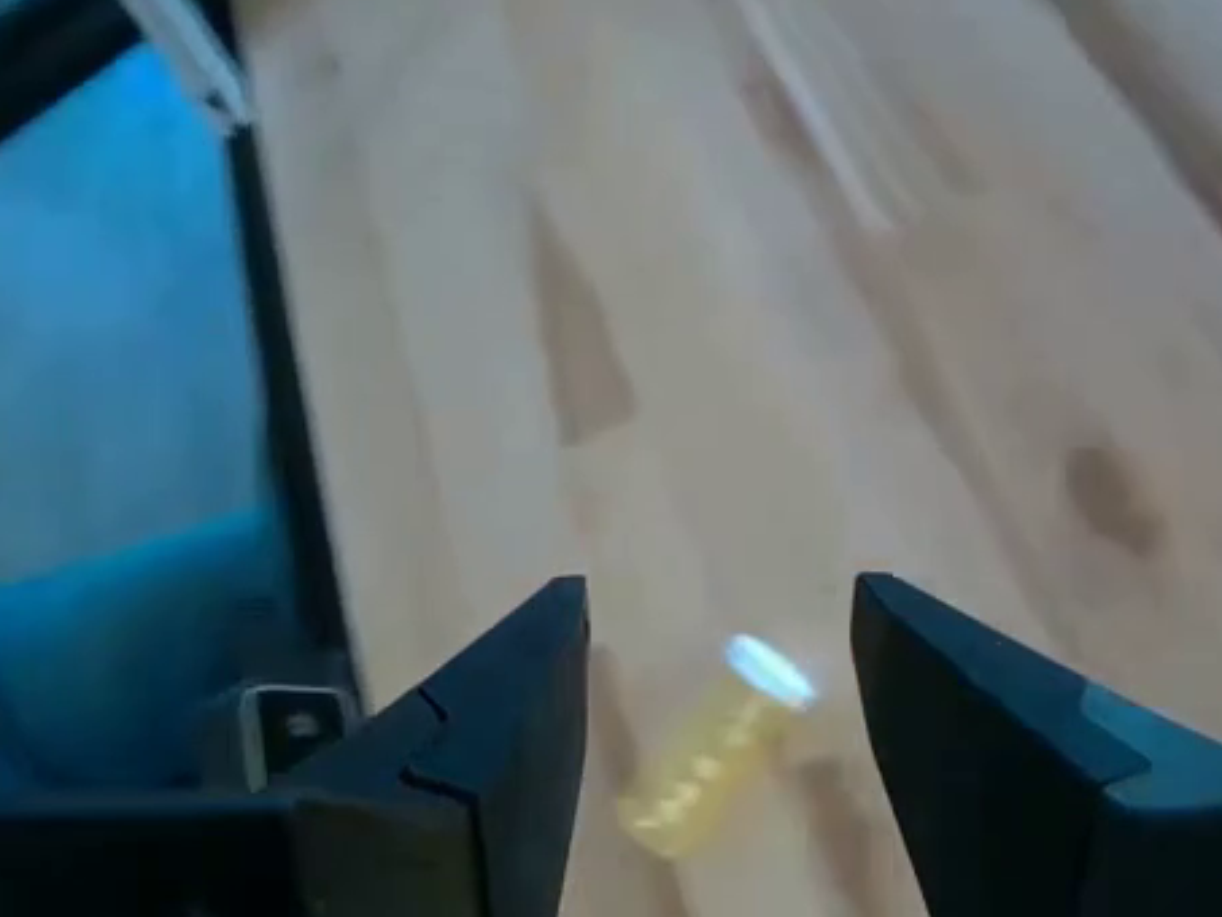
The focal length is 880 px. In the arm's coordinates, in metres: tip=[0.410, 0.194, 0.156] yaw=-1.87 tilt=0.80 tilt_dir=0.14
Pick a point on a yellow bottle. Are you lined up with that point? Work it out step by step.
Yellow bottle: at (700, 751)
Going straight down, the gripper lands at: (915, 697)
Gap right in the picture ≈ -0.064 m
Gap up in the picture ≈ -0.013 m
Picture right, in the arm's axes = (cos(yaw), sin(yaw)) = (cos(-1.87), sin(-1.87)) = (-0.295, -0.956)
Picture up, in the arm's axes = (-sin(yaw), cos(yaw)) = (0.956, -0.295)
Move = gap right × picture right + gap up × picture up = -0.064 × (-0.295, -0.956) + (-0.013) × (0.956, -0.295) = (0.006, 0.065) m
New position = tip + move = (0.410, 0.194) + (0.006, 0.065) = (0.416, 0.259) m
Distance to move = √(0.006² + 0.065²) = 0.065 m
Lined up (within 0.02 m)? 0.065 ≥ 0.02, so no
